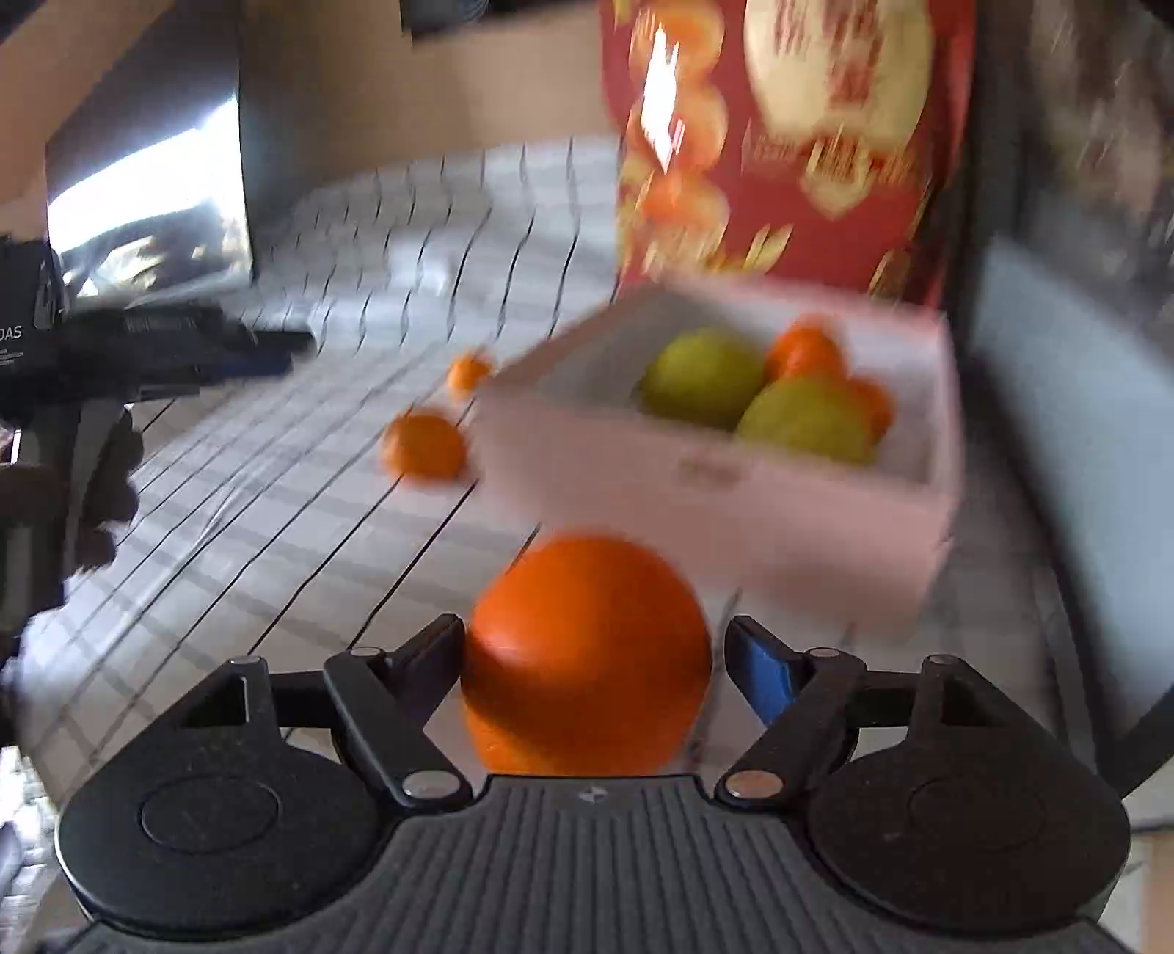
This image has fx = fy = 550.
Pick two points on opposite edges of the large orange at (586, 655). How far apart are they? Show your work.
Actual size ≈ 5.4 cm
Endpoints: (464, 655), (711, 655)
Apparent size = 711 - 464 = 247 px
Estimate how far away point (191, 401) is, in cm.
41.8
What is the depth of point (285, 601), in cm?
22.8
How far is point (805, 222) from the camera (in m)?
0.301
